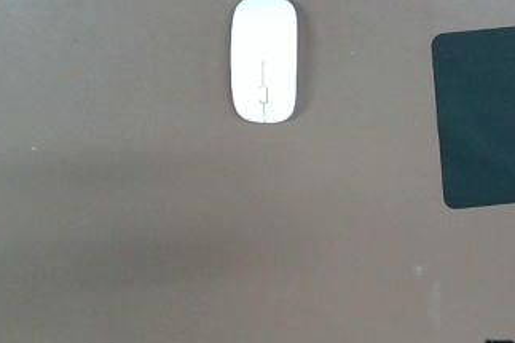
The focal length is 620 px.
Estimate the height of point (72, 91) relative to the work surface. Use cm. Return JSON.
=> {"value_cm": 0.0}
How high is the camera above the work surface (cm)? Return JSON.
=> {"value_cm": 56.1}
